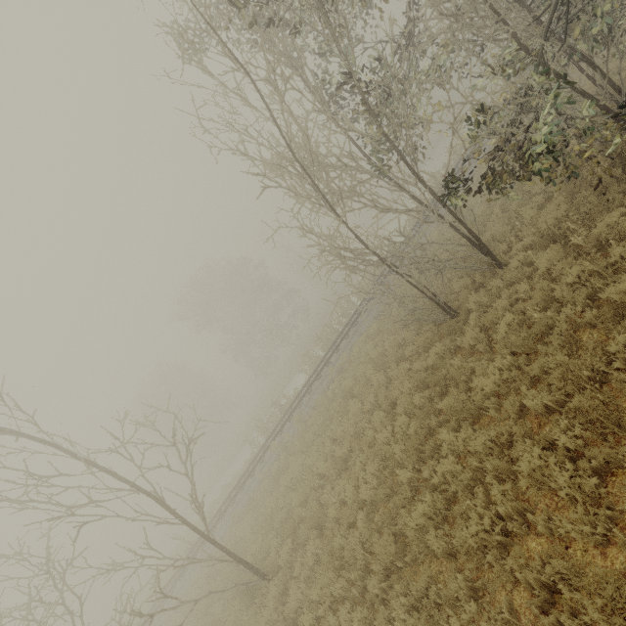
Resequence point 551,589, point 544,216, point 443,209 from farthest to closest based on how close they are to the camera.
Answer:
point 443,209, point 544,216, point 551,589

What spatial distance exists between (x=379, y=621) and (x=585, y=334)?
6.17m

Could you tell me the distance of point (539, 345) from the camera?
5953 mm

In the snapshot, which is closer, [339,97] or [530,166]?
[530,166]

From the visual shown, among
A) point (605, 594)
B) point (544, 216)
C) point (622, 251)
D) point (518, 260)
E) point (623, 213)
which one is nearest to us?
point (605, 594)

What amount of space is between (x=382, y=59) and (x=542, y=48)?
3.36m

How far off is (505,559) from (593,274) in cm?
503

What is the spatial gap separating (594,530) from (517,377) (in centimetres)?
313

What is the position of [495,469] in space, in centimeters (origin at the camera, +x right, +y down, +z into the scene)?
(309, 265, 531)

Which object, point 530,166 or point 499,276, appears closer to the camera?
point 530,166

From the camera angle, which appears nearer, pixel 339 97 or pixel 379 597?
pixel 379 597

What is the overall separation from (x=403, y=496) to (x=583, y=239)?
6523 mm

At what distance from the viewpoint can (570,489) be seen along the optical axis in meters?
4.28

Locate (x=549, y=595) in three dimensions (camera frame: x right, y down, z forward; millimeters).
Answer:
(2852, 3407, 3779)

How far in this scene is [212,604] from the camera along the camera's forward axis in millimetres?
12789

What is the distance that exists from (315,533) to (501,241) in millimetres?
10598

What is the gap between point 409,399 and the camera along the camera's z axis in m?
8.66

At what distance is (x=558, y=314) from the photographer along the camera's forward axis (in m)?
6.33
